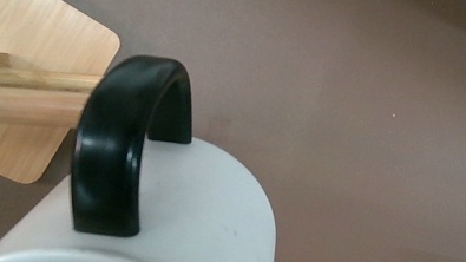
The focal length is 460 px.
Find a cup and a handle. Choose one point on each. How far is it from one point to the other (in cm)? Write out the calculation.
Cup: pixel (183, 226), depth: about 12.2 cm
Handle: pixel (124, 141), depth: about 10.3 cm
Gap across the image: about 2.5 cm
Depth gap = 12.2 - 10.3 = 1.9 cm
Total distance = sqrt(gap across the image^2 + depth gap^2) = sqrt(2.5^2 + 1.9^2) = 3.1 cm
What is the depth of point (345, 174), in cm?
54.5
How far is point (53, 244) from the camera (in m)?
0.10
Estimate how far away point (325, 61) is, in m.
0.51
